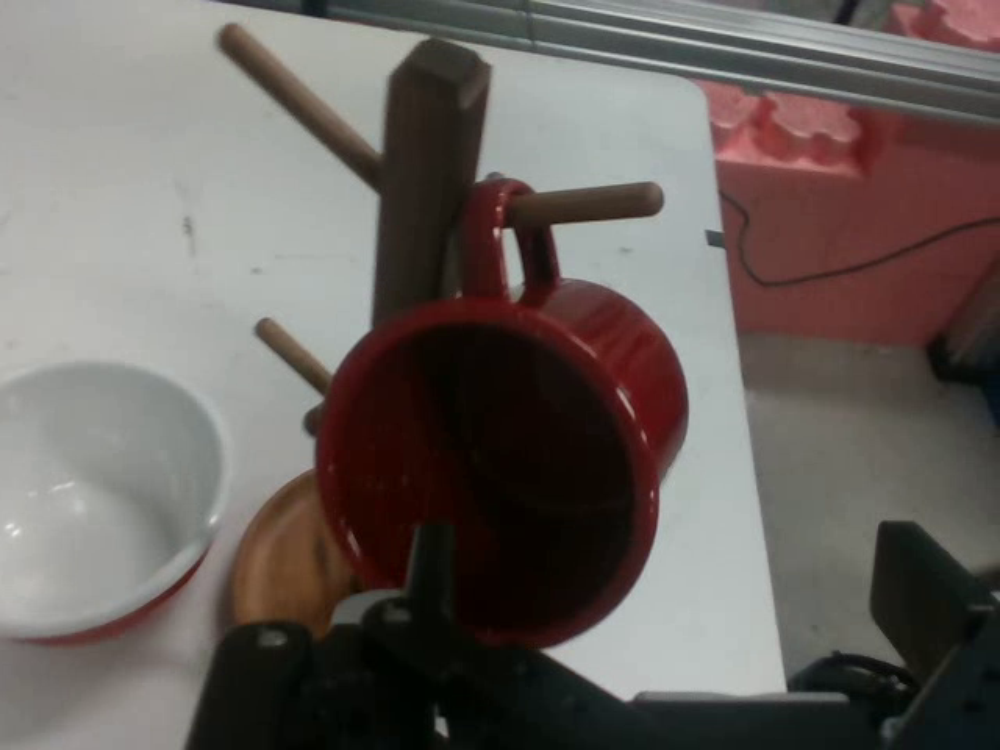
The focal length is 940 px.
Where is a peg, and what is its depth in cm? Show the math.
Location: (586, 203)
Opposite edges: (509, 211), (663, 198)
Size in the image = √((663 − 509)² + (211 − 198)²) = 155 px
Actual size ≈ 4.4 cm
Distance from the camera = focal length × actual size ÷ size in the image = 940 × 4.4 ÷ 155 = 26.7 cm
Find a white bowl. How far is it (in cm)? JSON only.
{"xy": [92, 500], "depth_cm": 50.6}
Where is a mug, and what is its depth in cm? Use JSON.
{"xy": [500, 469], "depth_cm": 33.5}
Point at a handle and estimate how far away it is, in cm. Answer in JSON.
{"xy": [494, 235], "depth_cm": 26.1}
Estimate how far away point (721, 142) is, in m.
1.218
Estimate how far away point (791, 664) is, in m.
1.139
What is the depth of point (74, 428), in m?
0.494
